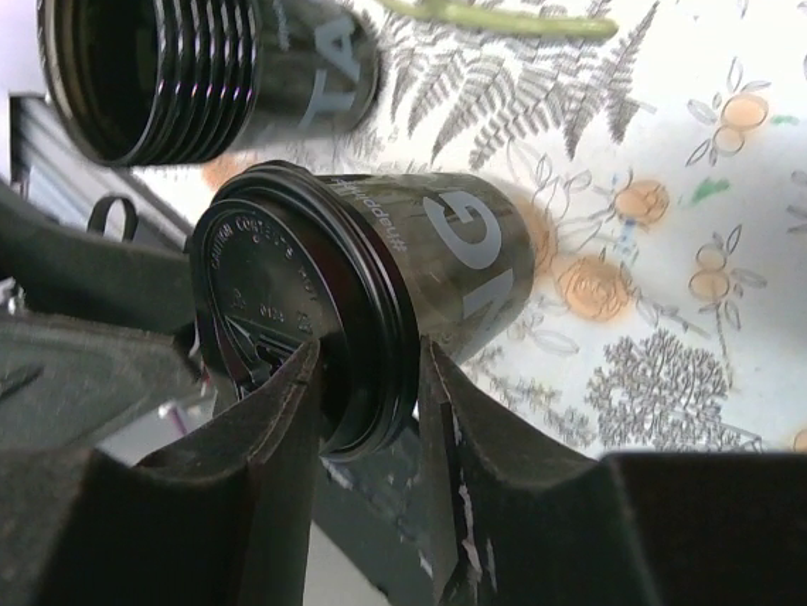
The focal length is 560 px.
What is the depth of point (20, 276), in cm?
22.1
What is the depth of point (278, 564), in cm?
7.6
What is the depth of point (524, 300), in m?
0.223
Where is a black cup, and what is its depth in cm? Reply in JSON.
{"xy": [358, 262], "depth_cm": 13.4}
